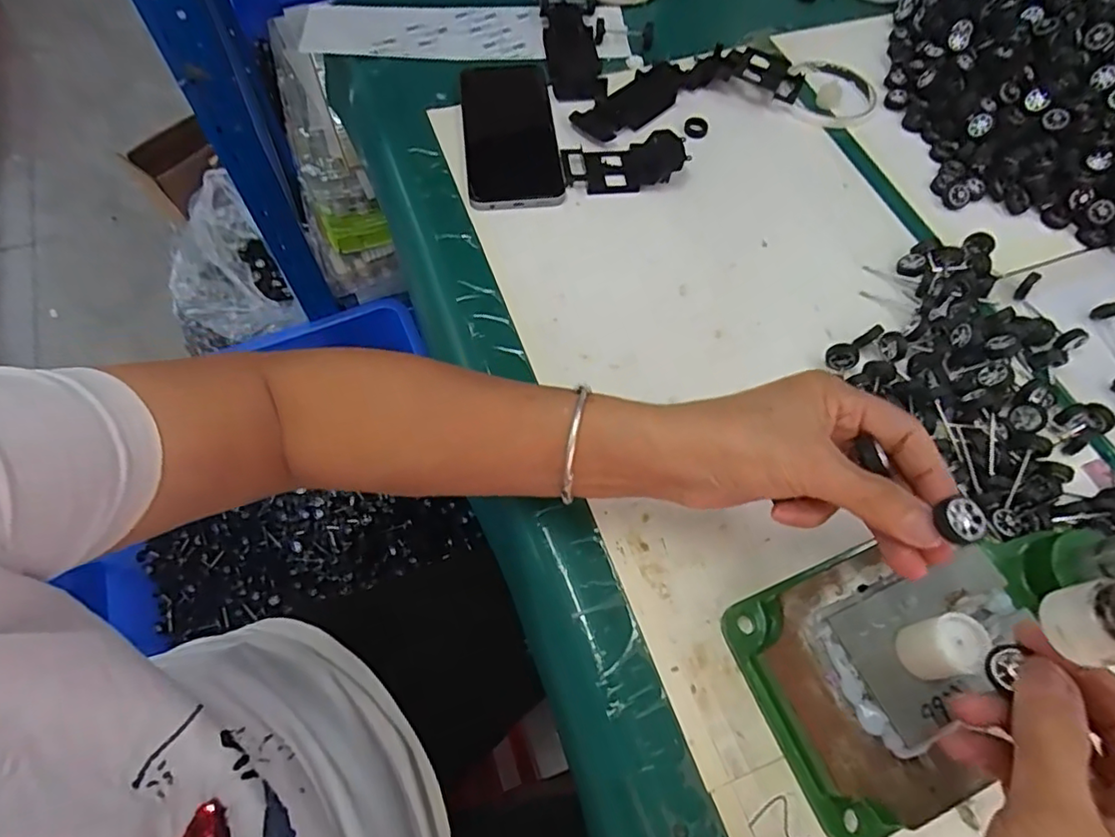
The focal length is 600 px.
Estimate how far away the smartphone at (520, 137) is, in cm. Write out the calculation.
Edges: (513, 66), (513, 208)
True size across the line of sight ≈ 11.7 cm
Size in pixels = 208 - 66 = 142 px
Distance from the camera = focal length * true size / size in pixels = 600 * 11.7 / 142 = 49.4 cm
